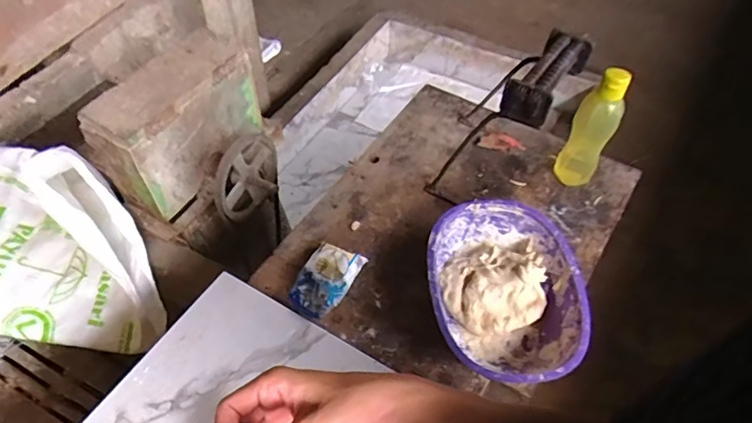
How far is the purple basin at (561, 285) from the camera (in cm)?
78.1
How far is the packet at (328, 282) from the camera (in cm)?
81.5
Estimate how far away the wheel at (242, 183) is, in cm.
114.0
